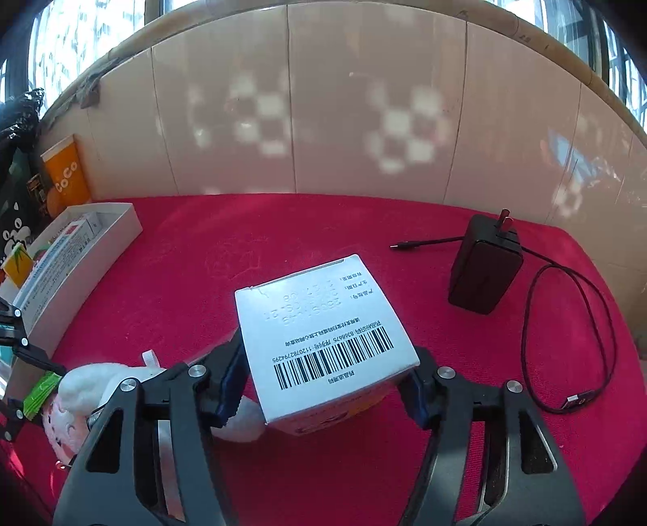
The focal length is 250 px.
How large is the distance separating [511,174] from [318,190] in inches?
10.51

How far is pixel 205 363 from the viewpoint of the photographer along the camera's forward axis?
0.270 ft

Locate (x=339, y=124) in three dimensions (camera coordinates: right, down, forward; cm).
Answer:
(2.2, -15.9, 25.2)

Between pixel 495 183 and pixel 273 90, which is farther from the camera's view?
pixel 495 183

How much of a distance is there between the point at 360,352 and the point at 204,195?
0.342 m

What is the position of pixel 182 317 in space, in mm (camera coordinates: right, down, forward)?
(-111, 42, 176)

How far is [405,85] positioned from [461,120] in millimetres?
77

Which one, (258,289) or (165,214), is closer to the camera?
(258,289)

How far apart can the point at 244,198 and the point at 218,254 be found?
117 mm

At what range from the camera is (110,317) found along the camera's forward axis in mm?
170

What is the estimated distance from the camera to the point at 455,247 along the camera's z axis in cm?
22.8

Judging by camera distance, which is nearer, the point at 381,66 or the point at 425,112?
the point at 381,66

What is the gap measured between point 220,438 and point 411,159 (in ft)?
1.052

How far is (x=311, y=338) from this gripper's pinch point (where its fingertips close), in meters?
0.049

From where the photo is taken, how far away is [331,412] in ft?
0.272

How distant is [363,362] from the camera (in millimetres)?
77

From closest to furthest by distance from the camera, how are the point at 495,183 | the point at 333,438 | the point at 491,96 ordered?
the point at 333,438, the point at 491,96, the point at 495,183

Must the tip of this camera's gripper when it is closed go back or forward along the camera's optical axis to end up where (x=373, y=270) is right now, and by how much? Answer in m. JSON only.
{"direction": "forward", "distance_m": 0.079}

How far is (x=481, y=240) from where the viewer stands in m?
0.136

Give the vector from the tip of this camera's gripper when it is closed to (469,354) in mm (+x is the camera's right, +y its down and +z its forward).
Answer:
(103, 27, 14)

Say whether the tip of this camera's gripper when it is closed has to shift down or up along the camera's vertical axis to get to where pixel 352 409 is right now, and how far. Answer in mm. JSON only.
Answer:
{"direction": "down", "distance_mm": 27}

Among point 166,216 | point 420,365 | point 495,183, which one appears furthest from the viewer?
point 166,216

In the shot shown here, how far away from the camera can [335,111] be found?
242mm

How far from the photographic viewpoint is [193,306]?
0.184 meters

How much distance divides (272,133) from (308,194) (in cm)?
9.2

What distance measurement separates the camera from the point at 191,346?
15.7cm

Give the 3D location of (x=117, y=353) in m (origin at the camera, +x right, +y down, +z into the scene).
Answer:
(-0.168, 0.074, 0.144)
